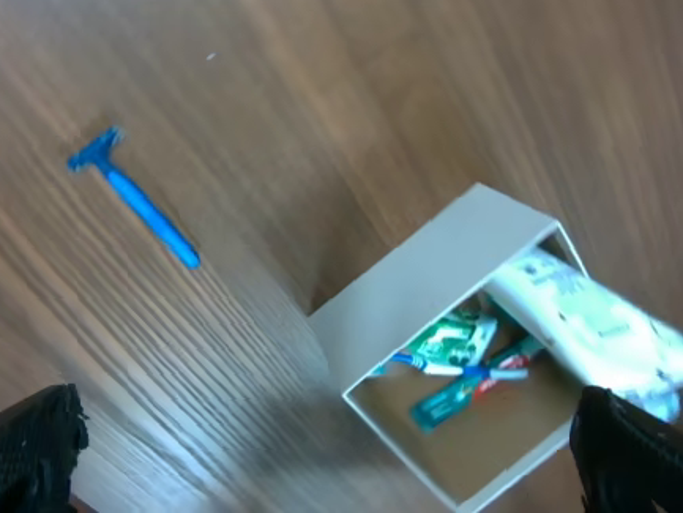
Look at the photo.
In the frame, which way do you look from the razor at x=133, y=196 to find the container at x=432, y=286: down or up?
down
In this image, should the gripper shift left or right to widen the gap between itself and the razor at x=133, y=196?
right
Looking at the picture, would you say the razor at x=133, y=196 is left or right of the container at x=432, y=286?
left
